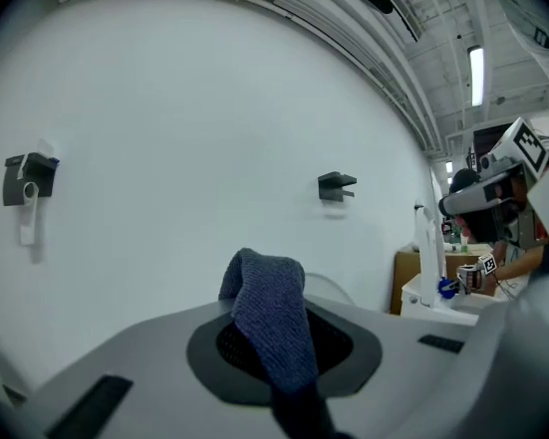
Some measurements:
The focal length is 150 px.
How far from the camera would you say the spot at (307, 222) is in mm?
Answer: 587
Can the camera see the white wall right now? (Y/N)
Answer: Y.
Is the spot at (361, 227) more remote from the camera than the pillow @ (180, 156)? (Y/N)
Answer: Not in this picture.
